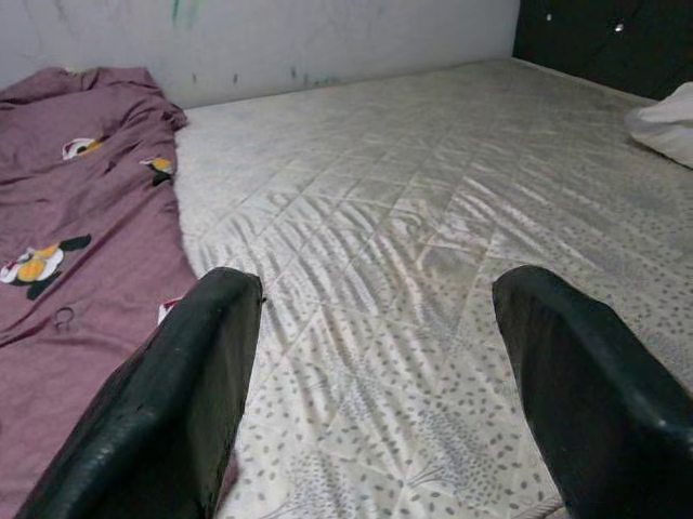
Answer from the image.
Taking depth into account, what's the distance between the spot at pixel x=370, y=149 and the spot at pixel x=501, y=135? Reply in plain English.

The spot at pixel x=501, y=135 lies at a distance from the spot at pixel x=370, y=149 of about 327 mm.

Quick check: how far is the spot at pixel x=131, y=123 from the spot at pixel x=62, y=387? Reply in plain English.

The real-world distance between the spot at pixel x=131, y=123 and the spot at pixel x=62, y=387 is approximately 775 mm.

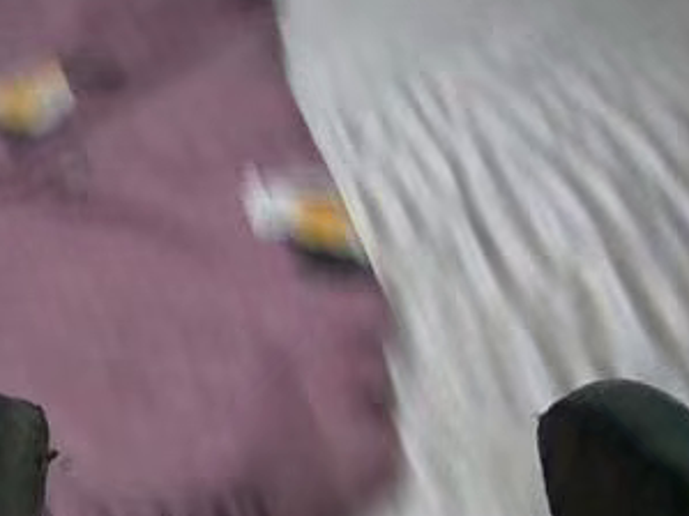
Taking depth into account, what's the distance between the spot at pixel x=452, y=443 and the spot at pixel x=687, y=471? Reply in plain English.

The spot at pixel x=687, y=471 lies at a distance from the spot at pixel x=452, y=443 of about 370 mm.

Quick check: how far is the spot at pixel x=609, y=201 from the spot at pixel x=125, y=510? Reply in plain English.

The real-world distance between the spot at pixel x=609, y=201 and the spot at pixel x=125, y=510 is approximately 430 mm.

